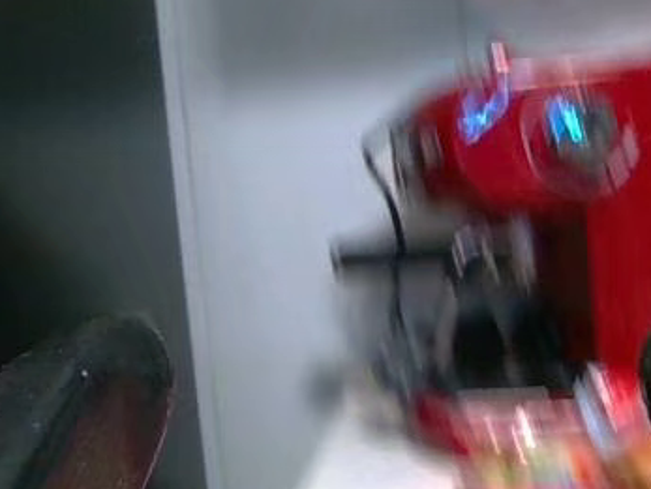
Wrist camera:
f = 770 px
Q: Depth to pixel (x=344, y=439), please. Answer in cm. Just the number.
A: 60.1
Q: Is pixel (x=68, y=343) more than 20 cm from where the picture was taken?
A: no
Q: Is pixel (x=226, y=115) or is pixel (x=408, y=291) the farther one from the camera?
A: pixel (x=226, y=115)
